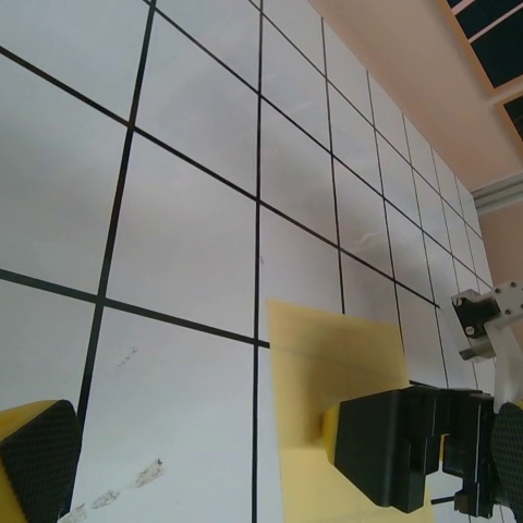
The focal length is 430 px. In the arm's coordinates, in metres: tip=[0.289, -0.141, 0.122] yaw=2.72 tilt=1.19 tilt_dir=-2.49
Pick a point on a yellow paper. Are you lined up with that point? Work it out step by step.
Yellow paper: pixel (331, 359)
Spot straight below the gripper: (49, 448)
Offset right in the image: about 0.184 m
Offset up in the image: about 0.074 m
Image right, in the arm's axes = (cos(yaw), sin(yaw)) = (cos(2.72), sin(2.72)) = (-0.912, 0.409)
Image up, in the arm's axes = (-sin(yaw), cos(yaw)) = (-0.409, -0.912)
Move = offset right * image right + offset up * image up = 0.184 * (-0.912, 0.409) + 0.074 * (-0.409, -0.912) = (-0.198, 0.008) m
New position = tip + move = (0.289, -0.141) + (-0.198, 0.008) = (0.091, -0.133) m
Length of the move = sqrt((-0.198)^2 + 0.008^2) = 0.198 m
Lined up (within 0.02 m)? 0.198 >= 0.02, so no
